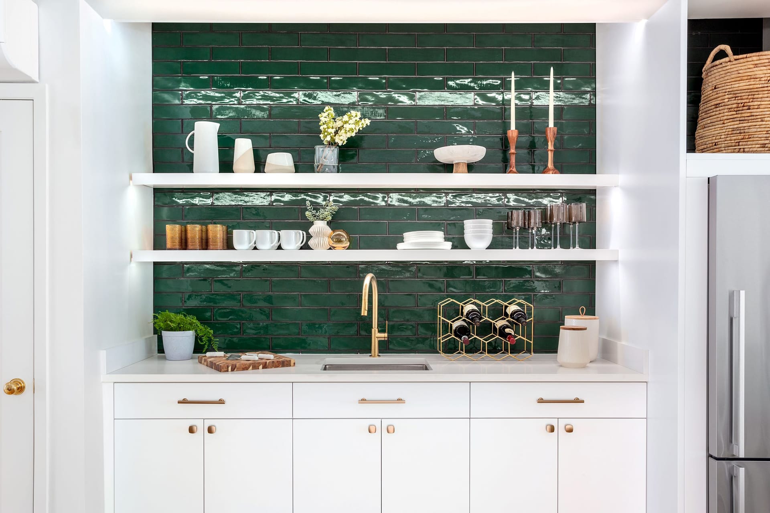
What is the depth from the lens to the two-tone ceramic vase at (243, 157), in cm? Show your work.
Edge pixels: (243, 138), (243, 173)
Physical span parallel to the image plane: about 19.2 cm
Span in the image = 173 - 138 = 35 px
Focal length: about 540 px
Distance = focal length * physical span / span in the image = 540 * 19.2 / 35 = 296.2 cm
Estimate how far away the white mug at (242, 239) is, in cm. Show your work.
Edge pixels: (232, 239), (255, 239)
Physical span parallel to the image plane: about 12.4 cm
Span in the image = 255 - 232 = 23 px
Distance = focal length * physical span / span in the image = 540 * 12.4 / 23 = 291.1 cm
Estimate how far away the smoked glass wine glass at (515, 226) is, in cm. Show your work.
Edge pixels: (516, 209), (516, 249)
Physical span parallel to the image plane: about 21.3 cm
Span in the image = 249 - 209 = 40 px
Distance = focal length * physical span / span in the image = 540 * 21.3 / 40 = 287.6 cm
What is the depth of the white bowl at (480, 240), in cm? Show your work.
Edge pixels: (463, 236), (492, 239)
Physical span parallel to the image plane: about 15.4 cm
Span in the image = sqrt((492 - 463)^2 + (239 - 236)^2) = 29 px
Distance = focal length * physical span / span in the image = 540 * 15.4 / 29 = 286.8 cm
